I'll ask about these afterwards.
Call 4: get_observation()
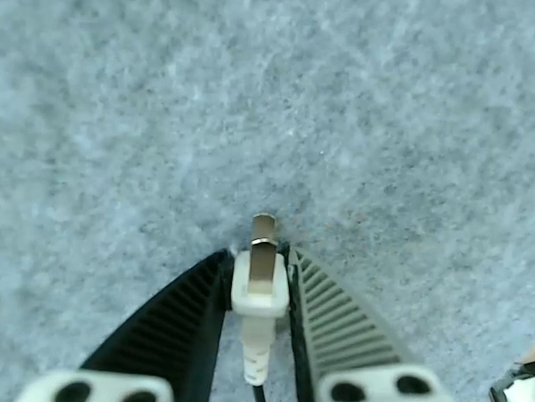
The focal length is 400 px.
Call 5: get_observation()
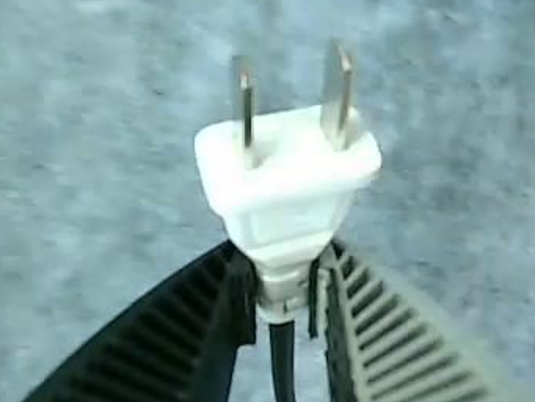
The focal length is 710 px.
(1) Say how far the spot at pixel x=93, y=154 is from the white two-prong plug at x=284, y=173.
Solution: 8.0 centimeters
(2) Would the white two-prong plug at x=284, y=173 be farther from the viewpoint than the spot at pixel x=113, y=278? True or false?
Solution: false
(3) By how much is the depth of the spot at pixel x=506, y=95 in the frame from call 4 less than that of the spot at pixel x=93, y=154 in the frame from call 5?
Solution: 5.8 centimeters
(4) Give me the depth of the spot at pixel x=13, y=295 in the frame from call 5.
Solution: 19.1 centimeters
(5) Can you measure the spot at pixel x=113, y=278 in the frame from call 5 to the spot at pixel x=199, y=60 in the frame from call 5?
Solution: 6.5 centimeters
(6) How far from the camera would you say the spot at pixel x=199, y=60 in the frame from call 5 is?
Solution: 15.2 centimeters
